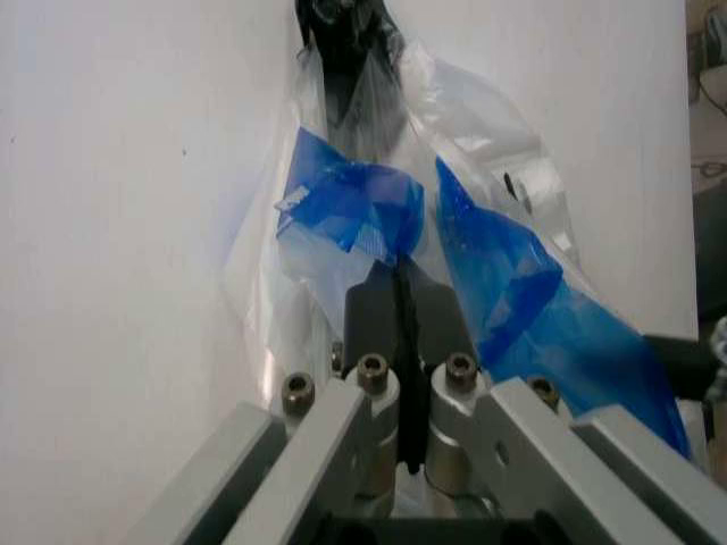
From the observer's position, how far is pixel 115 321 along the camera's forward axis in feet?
0.791

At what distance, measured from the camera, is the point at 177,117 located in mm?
246

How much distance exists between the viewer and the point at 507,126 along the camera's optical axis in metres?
0.325

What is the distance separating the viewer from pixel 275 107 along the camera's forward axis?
272 mm

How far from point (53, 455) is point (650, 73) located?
2.207 ft

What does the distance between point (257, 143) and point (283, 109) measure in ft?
0.091

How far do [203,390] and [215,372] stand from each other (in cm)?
1.2

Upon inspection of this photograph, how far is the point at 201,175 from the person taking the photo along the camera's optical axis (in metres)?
0.255

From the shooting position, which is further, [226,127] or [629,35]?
[629,35]

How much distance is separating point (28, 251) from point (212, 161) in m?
0.114

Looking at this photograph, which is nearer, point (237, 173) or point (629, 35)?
point (237, 173)

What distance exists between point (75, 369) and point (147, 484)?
7.6 cm

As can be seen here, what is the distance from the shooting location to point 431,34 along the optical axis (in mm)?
324

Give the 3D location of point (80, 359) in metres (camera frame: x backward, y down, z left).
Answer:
(-0.234, 0.039, 0.181)

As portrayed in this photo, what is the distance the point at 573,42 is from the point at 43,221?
49.1 centimetres

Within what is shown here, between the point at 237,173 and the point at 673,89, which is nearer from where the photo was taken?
the point at 237,173

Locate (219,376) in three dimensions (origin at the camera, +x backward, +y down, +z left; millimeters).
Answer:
(-273, 55, 106)

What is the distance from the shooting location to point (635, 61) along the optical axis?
455mm

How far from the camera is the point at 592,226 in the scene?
44.7 centimetres

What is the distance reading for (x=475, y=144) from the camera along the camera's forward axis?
0.307 m

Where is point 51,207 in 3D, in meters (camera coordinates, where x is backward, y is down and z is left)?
(-0.221, -0.032, 0.188)
